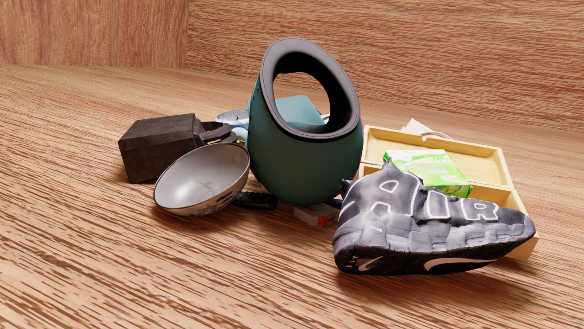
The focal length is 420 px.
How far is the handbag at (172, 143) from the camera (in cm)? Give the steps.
Edge pixels: (126, 175), (230, 126)
Real size across the view ≈ 22.1 cm
Size in pixels = √((230 − 126)² + (175 − 126)²) = 115 px
Distance = focal length × real size / size in pixels = 420 × 22.1 / 115 = 80.7 cm
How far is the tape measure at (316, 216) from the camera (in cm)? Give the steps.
Edge pixels: (293, 212), (338, 212)
Real size across the view ≈ 7.1 cm
Size in pixels = 338 − 293 = 45 px
Distance = focal length × real size / size in pixels = 420 × 7.1 / 45 = 66.3 cm
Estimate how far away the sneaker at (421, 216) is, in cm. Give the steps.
Edge pixels: (335, 231), (535, 231)
Real size across the view ≈ 25.5 cm
Size in pixels = 535 − 335 = 200 px
Distance = focal length × real size / size in pixels = 420 × 25.5 / 200 = 53.5 cm
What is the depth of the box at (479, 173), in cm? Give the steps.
Edge pixels: (364, 142), (539, 236)
Real size across the view ≈ 32.3 cm
Size in pixels = √((539 − 364)² + (236 − 142)²) = 199 px
Distance = focal length × real size / size in pixels = 420 × 32.3 / 199 = 68.2 cm
